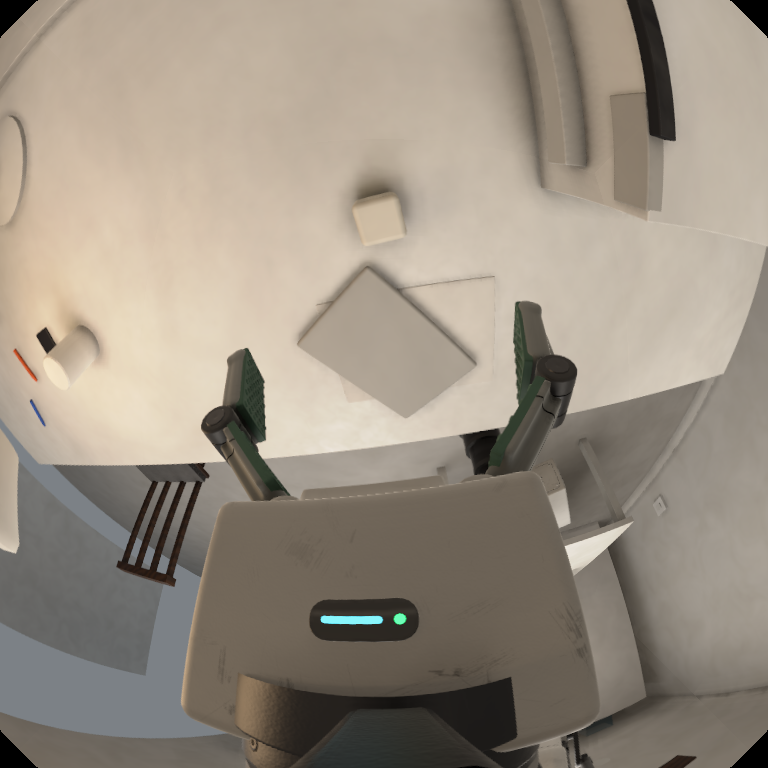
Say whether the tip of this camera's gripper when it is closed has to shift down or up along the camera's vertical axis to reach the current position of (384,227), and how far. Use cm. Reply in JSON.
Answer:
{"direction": "up", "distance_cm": 16.5}

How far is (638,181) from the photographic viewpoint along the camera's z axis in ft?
0.538

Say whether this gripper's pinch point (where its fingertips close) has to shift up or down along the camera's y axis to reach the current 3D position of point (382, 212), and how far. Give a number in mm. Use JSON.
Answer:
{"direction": "up", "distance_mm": 180}

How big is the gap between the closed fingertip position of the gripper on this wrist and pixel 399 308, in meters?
0.316

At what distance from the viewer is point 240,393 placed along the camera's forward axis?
124 mm

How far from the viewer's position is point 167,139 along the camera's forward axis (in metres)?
0.270

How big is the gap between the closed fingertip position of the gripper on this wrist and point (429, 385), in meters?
0.408

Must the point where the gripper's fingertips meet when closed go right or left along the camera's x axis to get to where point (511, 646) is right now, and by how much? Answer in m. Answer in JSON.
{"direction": "right", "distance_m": 0.022}

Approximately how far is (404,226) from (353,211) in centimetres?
6.4

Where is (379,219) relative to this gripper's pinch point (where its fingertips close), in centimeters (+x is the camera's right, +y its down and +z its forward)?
(-0.4, -17.3, 17.7)

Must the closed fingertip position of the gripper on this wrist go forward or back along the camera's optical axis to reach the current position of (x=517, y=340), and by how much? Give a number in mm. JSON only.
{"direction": "back", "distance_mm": 28}

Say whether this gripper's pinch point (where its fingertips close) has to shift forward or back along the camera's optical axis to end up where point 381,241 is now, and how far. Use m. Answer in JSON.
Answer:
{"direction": "forward", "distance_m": 0.196}

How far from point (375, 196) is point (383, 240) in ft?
0.199

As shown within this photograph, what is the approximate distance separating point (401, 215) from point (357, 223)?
5.3 centimetres

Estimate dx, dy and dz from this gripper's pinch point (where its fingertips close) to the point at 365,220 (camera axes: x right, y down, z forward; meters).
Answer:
(-0.020, -0.172, 0.177)

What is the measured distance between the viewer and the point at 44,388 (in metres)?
0.548

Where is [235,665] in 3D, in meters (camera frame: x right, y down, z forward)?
(-0.027, 0.051, 0.035)

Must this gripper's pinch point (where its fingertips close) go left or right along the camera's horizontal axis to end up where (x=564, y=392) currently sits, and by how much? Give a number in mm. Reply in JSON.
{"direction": "right", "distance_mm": 65}

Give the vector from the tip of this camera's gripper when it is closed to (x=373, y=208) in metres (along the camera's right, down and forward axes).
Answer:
(-0.011, -0.184, 0.168)

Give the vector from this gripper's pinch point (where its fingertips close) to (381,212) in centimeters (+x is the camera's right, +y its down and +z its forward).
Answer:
(-0.1, -18.0, 17.2)
